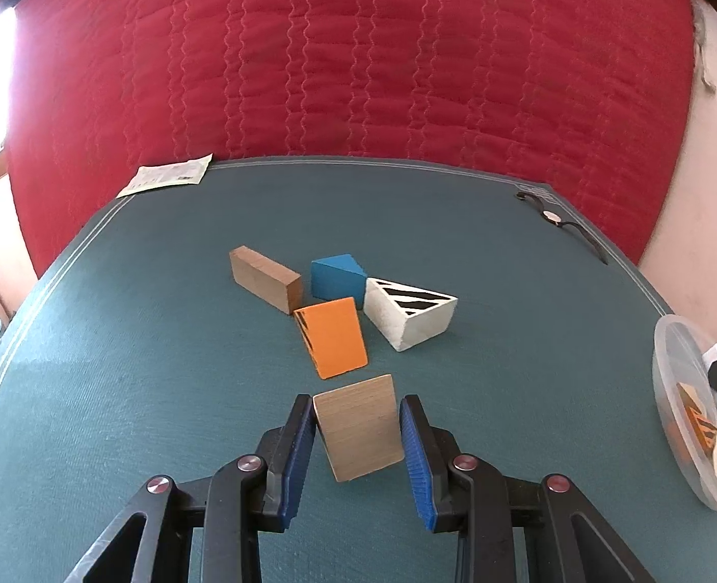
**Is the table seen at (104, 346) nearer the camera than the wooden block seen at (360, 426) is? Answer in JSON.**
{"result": false}

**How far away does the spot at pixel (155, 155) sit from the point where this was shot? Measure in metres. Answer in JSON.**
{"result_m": 0.429}

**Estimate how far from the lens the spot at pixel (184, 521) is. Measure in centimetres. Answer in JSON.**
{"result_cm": 5.5}

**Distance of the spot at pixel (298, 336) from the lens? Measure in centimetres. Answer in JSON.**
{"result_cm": 19.3}

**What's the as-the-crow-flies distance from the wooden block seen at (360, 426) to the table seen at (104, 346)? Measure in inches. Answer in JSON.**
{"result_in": 7.5}

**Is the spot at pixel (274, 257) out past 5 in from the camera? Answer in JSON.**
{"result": true}

